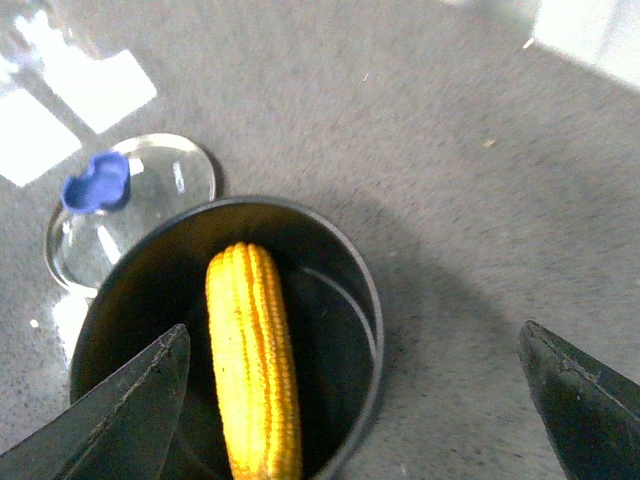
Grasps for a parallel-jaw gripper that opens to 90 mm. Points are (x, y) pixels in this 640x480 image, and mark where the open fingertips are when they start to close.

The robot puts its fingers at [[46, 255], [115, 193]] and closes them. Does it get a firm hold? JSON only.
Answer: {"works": false, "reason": "finger_hits_object"}

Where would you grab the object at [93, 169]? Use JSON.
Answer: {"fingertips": [[77, 234], [152, 169]]}

